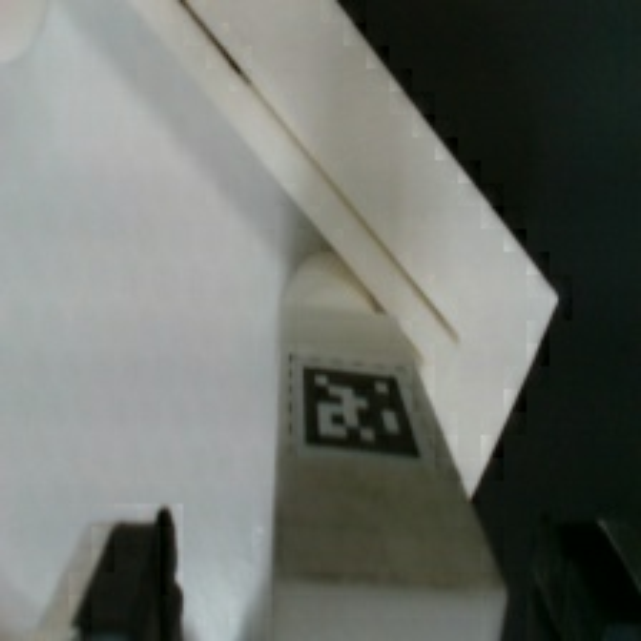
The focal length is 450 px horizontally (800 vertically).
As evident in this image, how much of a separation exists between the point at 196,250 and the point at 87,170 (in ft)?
0.109

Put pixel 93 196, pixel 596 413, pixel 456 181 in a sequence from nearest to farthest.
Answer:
pixel 456 181 < pixel 93 196 < pixel 596 413

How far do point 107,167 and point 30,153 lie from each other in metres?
0.022

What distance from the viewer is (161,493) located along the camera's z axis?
0.152 metres

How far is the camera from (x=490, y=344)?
0.123 metres

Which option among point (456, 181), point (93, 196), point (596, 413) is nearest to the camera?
point (456, 181)

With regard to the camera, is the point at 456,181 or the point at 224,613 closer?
the point at 456,181

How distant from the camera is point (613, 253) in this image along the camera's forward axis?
15.0 cm

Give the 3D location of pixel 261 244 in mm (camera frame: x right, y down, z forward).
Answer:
(-20, -12, 140)

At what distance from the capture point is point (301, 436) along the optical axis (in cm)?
7.6

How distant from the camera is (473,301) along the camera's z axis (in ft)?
0.395

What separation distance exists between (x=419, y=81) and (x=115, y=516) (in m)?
0.127

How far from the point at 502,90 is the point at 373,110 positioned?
53 mm

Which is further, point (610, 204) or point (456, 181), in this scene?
point (610, 204)

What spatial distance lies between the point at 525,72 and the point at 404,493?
0.335 feet

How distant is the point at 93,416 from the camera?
14.6cm

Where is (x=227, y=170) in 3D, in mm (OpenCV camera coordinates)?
(-29, -24, 135)

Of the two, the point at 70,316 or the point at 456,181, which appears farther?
the point at 70,316

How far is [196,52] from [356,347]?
53mm

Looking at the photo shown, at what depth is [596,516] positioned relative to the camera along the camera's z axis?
16.7 centimetres

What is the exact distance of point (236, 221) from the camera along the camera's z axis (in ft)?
0.453

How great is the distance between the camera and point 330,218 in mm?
114

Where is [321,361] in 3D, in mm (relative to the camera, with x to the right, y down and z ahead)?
(-1, 6, 96)
